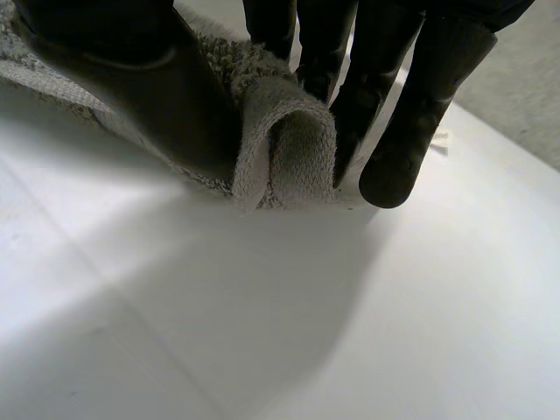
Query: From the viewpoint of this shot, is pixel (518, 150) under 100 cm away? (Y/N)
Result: Y.
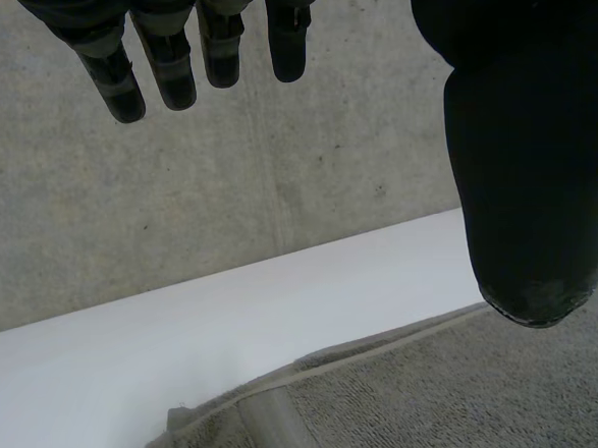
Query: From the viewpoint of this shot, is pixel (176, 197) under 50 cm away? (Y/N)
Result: N.
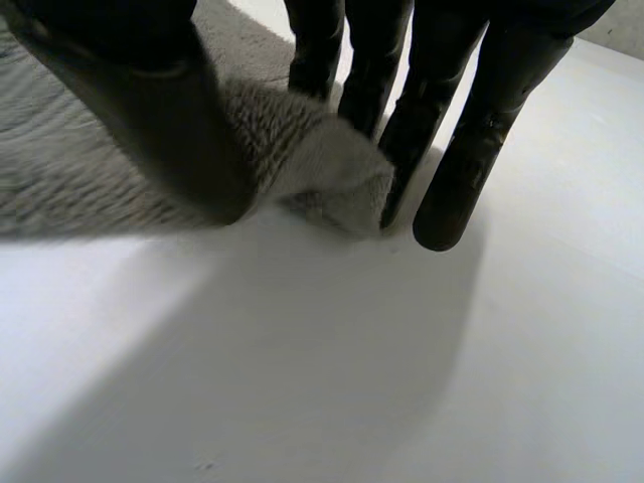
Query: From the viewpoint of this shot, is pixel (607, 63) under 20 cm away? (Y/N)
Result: N.
